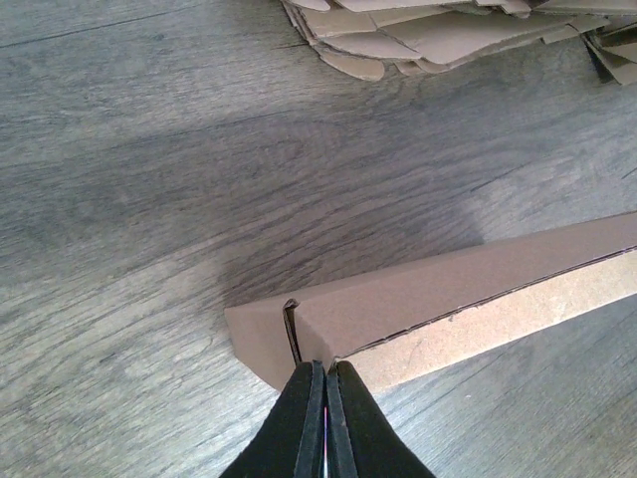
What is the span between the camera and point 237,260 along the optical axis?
234 mm

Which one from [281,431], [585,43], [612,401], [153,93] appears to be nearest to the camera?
[281,431]

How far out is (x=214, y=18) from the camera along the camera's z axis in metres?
0.251

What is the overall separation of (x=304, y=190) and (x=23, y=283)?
16.1 cm

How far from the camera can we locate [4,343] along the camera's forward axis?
7.40 inches

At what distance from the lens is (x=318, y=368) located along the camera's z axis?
0.088 m

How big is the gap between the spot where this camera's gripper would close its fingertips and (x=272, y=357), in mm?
56

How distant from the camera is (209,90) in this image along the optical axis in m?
0.243

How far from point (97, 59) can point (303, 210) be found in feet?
0.486

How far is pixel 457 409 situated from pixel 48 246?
275 millimetres

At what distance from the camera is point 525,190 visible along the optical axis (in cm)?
32.9

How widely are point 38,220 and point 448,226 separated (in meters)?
0.260

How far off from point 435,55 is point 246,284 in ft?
0.676

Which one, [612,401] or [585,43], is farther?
[585,43]

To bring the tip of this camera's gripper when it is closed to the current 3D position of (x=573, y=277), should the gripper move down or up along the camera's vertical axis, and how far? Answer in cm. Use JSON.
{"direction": "up", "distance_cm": 2.2}

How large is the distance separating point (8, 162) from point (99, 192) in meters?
0.044

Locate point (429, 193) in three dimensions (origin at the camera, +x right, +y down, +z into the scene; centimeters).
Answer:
(8.0, -3.6, 29.2)

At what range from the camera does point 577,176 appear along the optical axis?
0.355 m

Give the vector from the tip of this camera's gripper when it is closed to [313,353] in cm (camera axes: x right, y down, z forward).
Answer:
(-0.3, -0.3, 1.5)

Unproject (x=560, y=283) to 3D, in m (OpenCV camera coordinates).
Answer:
(0.083, 0.014, 0.135)

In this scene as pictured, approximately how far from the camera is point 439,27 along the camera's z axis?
295 millimetres

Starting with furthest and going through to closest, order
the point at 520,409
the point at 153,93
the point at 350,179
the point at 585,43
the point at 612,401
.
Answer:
the point at 585,43, the point at 612,401, the point at 520,409, the point at 350,179, the point at 153,93

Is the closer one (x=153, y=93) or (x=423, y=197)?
(x=153, y=93)

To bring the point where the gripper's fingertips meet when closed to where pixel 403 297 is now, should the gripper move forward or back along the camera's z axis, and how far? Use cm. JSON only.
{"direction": "forward", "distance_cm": 3.0}

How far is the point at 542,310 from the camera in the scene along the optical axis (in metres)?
0.131

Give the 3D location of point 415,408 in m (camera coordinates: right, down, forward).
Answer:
(0.063, 0.113, 0.263)
